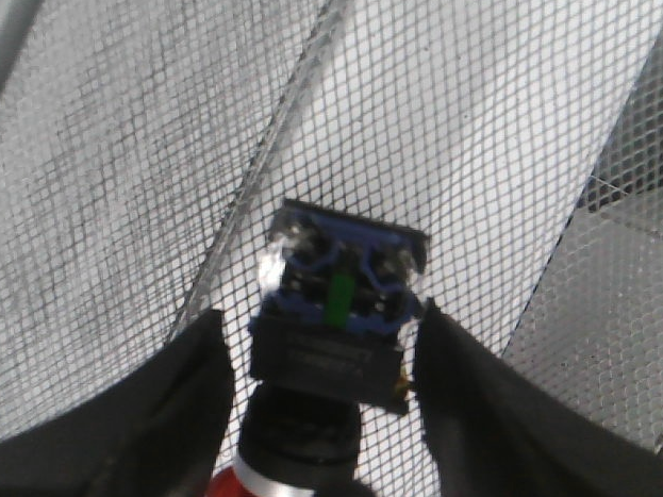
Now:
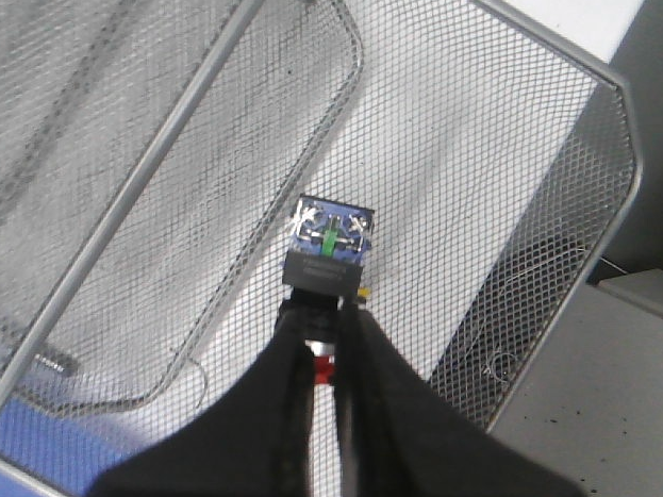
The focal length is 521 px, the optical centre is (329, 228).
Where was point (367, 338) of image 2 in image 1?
on the gripper
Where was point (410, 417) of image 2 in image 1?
on the gripper
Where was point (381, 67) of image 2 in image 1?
out of view
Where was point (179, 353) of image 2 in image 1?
hidden
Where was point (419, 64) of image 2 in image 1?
out of view
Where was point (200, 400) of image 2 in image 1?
hidden
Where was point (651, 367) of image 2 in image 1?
out of view
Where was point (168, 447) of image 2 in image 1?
on the gripper
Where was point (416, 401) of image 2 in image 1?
on the gripper
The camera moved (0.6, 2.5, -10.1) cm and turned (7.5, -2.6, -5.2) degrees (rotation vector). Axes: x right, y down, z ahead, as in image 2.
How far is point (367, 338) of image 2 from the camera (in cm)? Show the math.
Same point in image 1: it moves with the camera, so can't triangulate
Estimated depth ≈ 10.2 cm
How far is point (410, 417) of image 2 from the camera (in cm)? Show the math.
Same point in image 1: it moves with the camera, so can't triangulate
Estimated depth ≈ 7.4 cm
